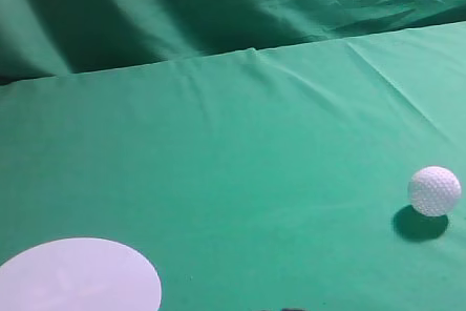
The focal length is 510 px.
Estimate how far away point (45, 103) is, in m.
0.591
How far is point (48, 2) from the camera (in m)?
0.621
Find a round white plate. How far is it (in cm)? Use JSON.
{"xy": [69, 303], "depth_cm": 34.9}
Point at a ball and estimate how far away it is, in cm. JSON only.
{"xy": [435, 190], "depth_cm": 39.4}
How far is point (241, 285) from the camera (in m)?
0.366
